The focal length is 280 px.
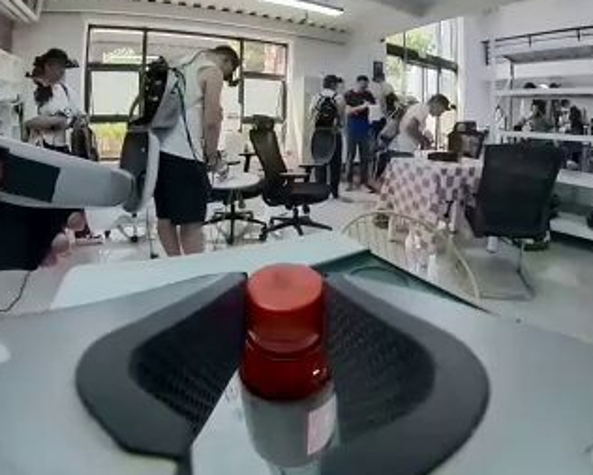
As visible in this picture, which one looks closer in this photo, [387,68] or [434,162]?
[434,162]

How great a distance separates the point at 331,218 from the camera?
3161 mm

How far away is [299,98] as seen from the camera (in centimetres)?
446.8

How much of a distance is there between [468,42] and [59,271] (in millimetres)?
6914

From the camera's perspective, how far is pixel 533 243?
2271 millimetres

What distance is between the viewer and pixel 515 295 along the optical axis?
1.719m

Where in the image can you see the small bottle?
(288,395)

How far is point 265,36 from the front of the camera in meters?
3.992

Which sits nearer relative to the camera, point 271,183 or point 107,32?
point 271,183

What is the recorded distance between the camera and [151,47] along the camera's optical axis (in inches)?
138.02

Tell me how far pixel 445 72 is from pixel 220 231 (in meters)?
5.267

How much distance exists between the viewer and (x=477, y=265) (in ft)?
6.995

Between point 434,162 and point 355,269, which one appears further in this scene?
point 434,162

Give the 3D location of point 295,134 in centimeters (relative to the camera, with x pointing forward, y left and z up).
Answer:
(466.2, 1.3, 174.9)

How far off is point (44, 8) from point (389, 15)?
5.512 m

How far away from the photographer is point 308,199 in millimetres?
2415

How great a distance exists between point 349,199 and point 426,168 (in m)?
1.868

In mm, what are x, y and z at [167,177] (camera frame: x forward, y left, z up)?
(1445, 698, 295)
